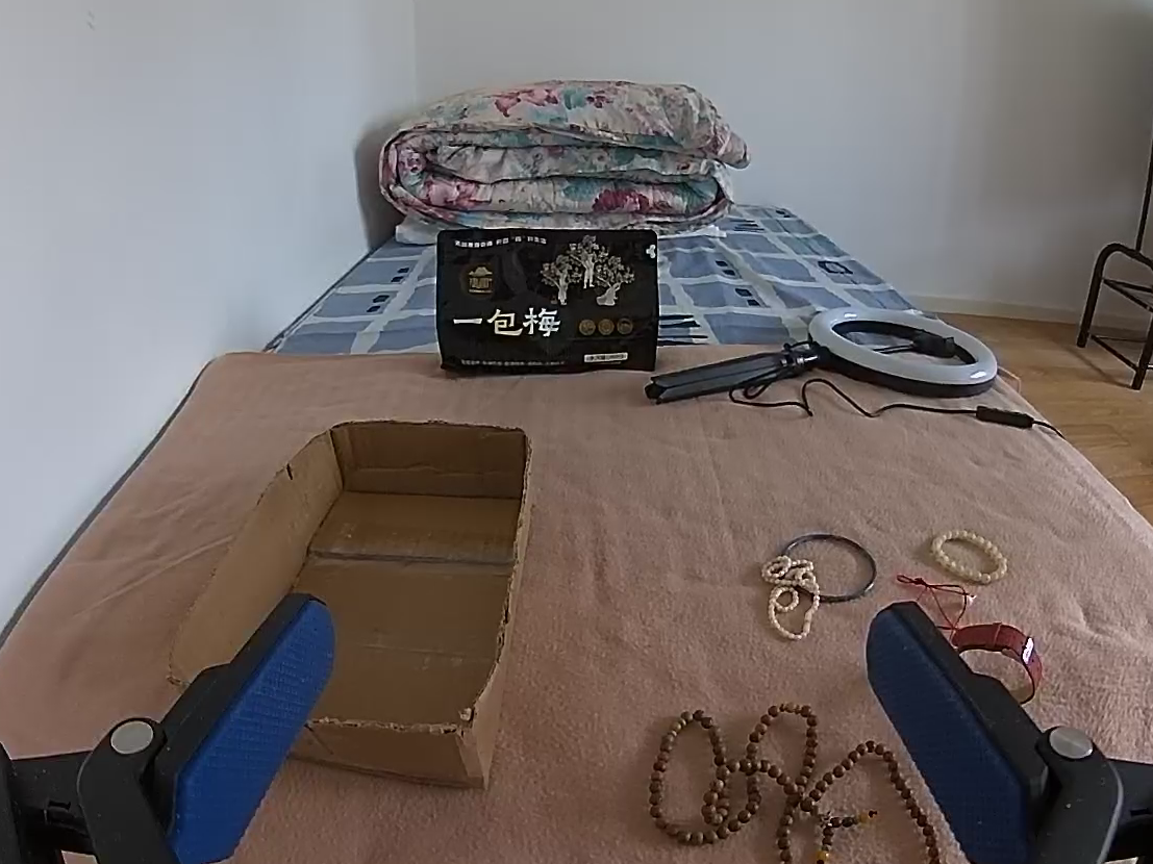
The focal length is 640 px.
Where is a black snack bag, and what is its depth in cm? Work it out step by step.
Position in the image: (549, 300)
Endpoints: (436, 300), (657, 300)
Apparent span = 657 - 436 = 221 px
Real span ≈ 23.5 cm
Distance from the camera = focal length × real span / apparent span = 640 × 23.5 / 221 = 68.1 cm
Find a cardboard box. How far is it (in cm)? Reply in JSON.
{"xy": [393, 521], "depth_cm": 45.8}
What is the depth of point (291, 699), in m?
0.089
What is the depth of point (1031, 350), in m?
1.647
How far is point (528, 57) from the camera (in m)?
1.518
